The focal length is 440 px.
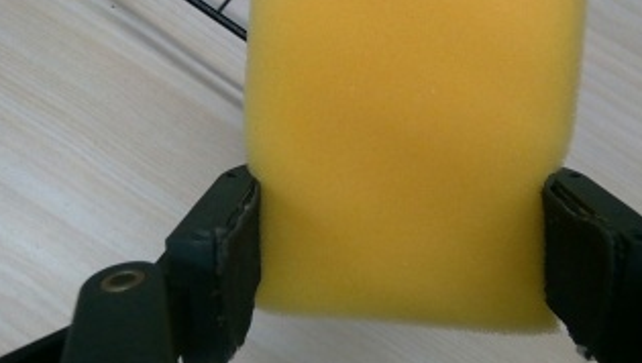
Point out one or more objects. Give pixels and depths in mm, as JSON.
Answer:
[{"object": "sponge", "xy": [414, 115], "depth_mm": 88}]

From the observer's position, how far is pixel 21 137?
0.226 m

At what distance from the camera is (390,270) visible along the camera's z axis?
0.308 ft

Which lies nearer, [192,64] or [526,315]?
[526,315]

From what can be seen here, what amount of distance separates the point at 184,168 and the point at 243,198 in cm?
14.8

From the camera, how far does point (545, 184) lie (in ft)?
0.287

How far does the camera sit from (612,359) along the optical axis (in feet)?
0.225

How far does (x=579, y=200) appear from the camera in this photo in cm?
7.7

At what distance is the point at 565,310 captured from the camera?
81 millimetres

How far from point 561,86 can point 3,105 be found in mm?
249

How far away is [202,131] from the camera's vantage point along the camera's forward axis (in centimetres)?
22.6

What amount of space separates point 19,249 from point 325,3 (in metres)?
0.204

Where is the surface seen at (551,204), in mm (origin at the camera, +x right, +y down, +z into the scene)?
(46, 5, 84)

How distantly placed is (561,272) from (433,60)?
4.8cm

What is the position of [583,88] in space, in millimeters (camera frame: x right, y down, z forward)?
(145, -51, 229)

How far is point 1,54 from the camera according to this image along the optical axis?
0.760 ft

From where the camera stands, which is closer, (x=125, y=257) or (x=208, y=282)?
(x=208, y=282)

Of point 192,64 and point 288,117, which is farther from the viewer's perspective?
point 192,64
